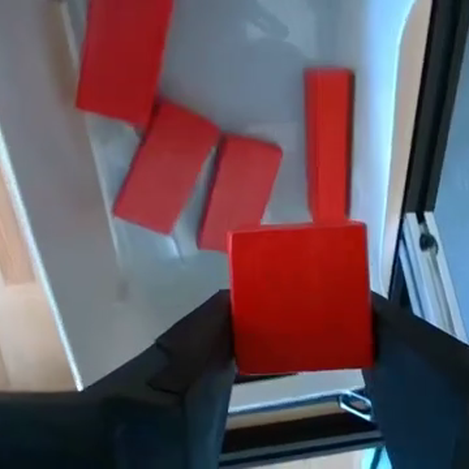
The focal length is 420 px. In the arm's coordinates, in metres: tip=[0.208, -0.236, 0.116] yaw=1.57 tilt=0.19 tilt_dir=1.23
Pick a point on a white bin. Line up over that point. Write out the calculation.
White bin: at (28, 196)
Where the gripper would land: (302, 312)
Offset right in the image ≈ -0.078 m
Offset up in the image ≈ 0.020 m
Image right, in the arm's axes = (cos(yaw), sin(yaw)) = (cos(1.57), sin(1.57)) = (0.001, 1.000)
Image up, in the arm's axes = (-sin(yaw), cos(yaw)) = (-1.000, 0.001)
Move = offset right × image right + offset up × image up = -0.078 × (0.001, 1.000) + 0.020 × (-1.000, 0.001) = (-0.020, -0.078) m
New position = tip + move = (0.208, -0.236) + (-0.020, -0.078) = (0.188, -0.314) m
Distance to move = √((-0.020)² + (-0.078)²) = 0.081 m
Lined up already (within 0.02 m)? 0.081 ≥ 0.02, so no
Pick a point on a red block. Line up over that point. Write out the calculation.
Red block: at (300, 293)
Where the gripper would land: (302, 312)
Offset right in the image ≈ -0.004 m
Offset up in the image ≈ 0.014 m
Image right, in the arm's axes = (cos(yaw), sin(yaw)) = (cos(1.57), sin(1.57)) = (0.001, 1.000)
Image up, in the arm's axes = (-sin(yaw), cos(yaw)) = (-1.000, 0.001)
Move = offset right × image right + offset up × image up = -0.004 × (0.001, 1.000) + 0.014 × (-1.000, 0.001) = (-0.014, -0.004) m
New position = tip + move = (0.208, -0.236) + (-0.014, -0.004) = (0.194, -0.240) m
Distance to move = √((-0.014)² + (-0.004)²) = 0.015 m
Lined up already (within 0.02 m)? 0.015 < 0.02, so yes
